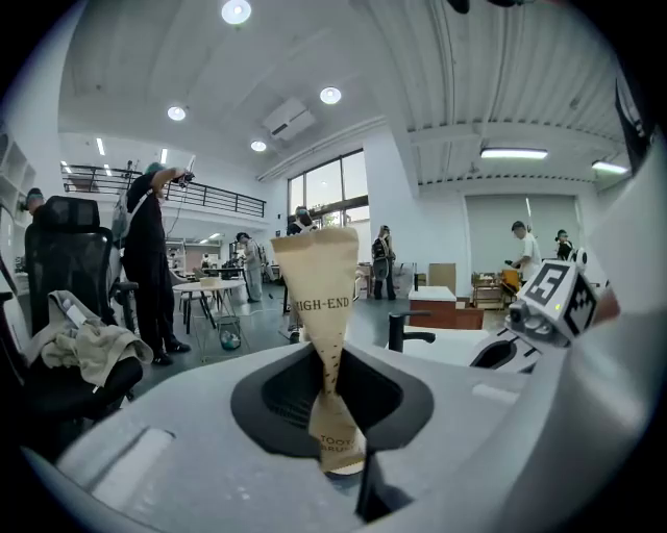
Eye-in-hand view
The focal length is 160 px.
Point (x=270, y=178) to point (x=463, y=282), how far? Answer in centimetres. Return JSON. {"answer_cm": 756}
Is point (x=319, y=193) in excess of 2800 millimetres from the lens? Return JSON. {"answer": true}
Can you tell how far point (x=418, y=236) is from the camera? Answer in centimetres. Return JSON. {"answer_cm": 342}
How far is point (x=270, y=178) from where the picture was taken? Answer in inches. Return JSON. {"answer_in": 237}
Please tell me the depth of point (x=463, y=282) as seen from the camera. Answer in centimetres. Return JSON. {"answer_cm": 291}
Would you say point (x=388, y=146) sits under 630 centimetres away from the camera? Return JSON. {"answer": true}
